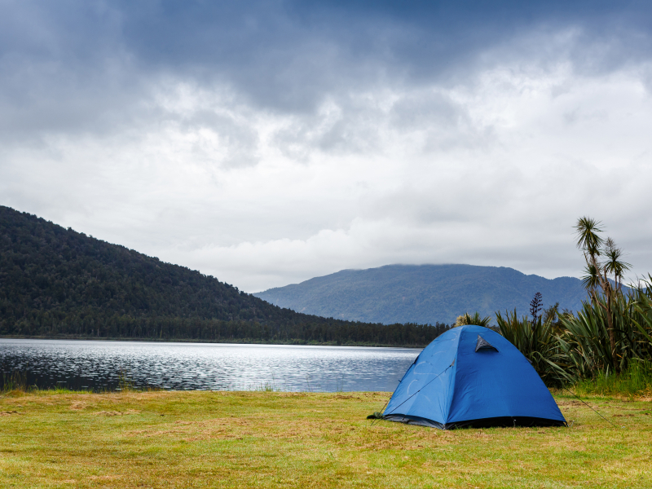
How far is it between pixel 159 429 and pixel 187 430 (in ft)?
2.28

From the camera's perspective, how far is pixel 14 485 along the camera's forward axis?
6.19m

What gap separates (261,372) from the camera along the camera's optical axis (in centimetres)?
4432

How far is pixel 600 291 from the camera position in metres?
18.7

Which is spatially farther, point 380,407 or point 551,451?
point 380,407

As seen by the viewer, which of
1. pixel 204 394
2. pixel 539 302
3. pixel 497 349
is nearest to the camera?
pixel 497 349

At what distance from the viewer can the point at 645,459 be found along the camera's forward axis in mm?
7337

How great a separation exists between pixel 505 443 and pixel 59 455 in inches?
291

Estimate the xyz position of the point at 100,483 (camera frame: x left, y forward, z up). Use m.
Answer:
(2.73, 6.40, -2.90)

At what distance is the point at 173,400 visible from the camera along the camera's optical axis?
16.9 metres

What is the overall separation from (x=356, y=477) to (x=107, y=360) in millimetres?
51777

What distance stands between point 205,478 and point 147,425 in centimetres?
598

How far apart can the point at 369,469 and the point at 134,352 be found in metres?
73.1

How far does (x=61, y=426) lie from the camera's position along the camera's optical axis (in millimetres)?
11792

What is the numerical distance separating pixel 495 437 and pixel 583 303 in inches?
390

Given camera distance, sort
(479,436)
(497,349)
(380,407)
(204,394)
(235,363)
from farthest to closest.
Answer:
(235,363) → (204,394) → (380,407) → (497,349) → (479,436)

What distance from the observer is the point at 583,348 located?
17.5 metres

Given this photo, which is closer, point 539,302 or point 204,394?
point 204,394

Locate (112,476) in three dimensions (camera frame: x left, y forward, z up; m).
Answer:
(2.77, 6.85, -3.00)

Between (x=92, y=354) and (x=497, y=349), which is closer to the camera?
(x=497, y=349)

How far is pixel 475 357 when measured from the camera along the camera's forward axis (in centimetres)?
1170

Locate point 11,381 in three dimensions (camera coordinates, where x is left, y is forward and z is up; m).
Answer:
(17.80, 29.84, -7.72)

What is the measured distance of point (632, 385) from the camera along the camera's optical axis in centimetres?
1531
